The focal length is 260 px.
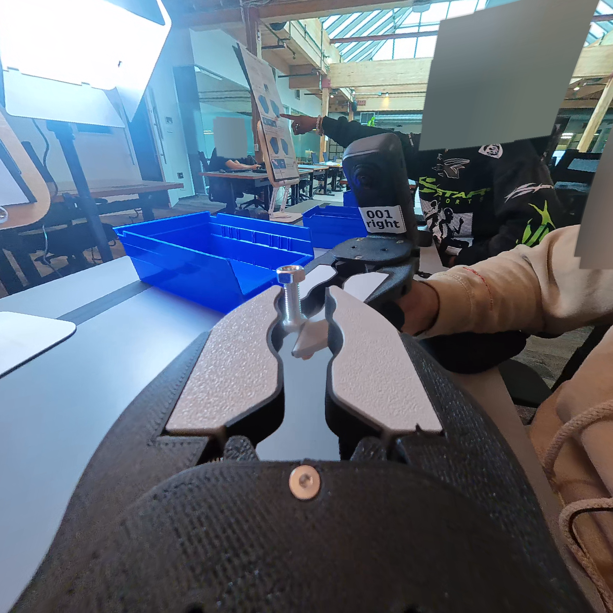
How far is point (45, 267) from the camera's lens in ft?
6.321

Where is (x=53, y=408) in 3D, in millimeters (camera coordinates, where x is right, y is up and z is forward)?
(-247, -100, 252)

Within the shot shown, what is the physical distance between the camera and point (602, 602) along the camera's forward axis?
150 mm

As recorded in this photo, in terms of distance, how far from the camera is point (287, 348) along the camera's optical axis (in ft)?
1.112

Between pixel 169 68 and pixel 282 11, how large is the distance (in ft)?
7.477

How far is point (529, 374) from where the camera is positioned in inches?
16.37

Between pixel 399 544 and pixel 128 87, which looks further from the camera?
pixel 128 87

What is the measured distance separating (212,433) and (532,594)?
6.2cm

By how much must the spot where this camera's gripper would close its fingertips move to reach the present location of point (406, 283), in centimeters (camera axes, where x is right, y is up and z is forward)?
(7.4, 0.8, 4.4)

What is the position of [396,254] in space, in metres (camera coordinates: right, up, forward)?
(0.073, 0.042, 0.208)

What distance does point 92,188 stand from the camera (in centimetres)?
164.1

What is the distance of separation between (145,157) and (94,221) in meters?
5.039

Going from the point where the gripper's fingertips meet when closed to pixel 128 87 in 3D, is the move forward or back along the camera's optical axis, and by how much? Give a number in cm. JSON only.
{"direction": "forward", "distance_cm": 36.1}

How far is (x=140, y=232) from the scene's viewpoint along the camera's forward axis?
1.587ft

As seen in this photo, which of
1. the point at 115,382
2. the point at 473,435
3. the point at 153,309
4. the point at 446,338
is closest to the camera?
the point at 473,435

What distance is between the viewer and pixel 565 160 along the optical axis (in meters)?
1.033

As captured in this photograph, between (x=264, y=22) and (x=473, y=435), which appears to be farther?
(x=264, y=22)

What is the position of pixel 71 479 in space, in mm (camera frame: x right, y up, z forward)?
(-181, -133, 198)

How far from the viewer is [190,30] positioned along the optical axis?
174.29 inches

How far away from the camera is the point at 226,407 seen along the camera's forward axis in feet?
0.223

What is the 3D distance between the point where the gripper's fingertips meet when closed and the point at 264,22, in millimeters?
6285

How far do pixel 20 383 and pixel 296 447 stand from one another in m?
0.306

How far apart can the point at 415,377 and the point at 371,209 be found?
0.618 ft

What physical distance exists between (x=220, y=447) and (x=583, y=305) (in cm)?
38.8

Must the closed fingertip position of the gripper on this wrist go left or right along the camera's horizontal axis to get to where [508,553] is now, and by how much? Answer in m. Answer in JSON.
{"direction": "right", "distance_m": 0.033}

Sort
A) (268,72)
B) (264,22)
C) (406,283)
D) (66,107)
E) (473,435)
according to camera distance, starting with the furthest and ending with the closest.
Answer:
(264,22) → (268,72) → (66,107) → (406,283) → (473,435)

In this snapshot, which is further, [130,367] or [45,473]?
[130,367]
